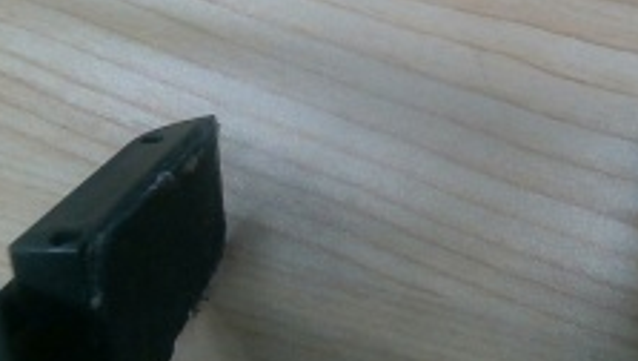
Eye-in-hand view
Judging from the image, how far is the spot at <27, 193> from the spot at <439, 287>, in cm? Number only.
9.7

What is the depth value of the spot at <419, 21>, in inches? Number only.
5.9

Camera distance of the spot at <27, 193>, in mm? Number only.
153

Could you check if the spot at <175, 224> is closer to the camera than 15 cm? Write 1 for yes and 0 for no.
1

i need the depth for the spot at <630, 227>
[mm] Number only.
130

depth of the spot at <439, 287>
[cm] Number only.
13.3

